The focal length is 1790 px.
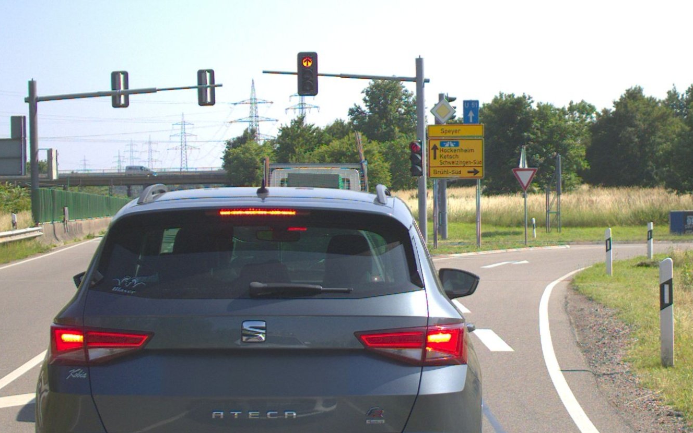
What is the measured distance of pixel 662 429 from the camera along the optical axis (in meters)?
13.0

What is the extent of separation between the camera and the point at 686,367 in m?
17.1

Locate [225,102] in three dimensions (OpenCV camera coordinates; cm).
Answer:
(-463, -435, 6871)

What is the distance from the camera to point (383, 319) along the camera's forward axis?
21.8ft

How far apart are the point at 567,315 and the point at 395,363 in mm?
18241

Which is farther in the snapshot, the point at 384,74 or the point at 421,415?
the point at 384,74

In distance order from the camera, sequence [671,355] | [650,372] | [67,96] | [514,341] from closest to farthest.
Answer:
[650,372], [671,355], [514,341], [67,96]

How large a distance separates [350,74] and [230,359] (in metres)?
51.3

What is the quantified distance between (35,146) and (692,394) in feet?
160

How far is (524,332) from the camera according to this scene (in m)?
21.8

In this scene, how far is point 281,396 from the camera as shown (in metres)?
6.64

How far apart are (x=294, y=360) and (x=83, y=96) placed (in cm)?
6244

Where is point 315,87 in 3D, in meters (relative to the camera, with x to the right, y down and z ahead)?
(-1.00, -4.08, 57.27)

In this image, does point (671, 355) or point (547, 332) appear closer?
point (671, 355)

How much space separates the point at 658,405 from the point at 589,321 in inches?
403

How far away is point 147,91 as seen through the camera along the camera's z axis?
223 feet

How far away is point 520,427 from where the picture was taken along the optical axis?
12468mm

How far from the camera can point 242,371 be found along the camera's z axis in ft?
21.8

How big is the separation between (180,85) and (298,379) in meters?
62.1

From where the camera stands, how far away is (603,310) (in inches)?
1043

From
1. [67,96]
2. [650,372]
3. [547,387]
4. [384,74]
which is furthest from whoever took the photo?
[67,96]

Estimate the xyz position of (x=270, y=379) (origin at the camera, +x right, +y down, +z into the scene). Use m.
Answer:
(-0.28, 0.59, 6.59)

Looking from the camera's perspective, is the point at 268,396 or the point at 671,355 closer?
the point at 268,396
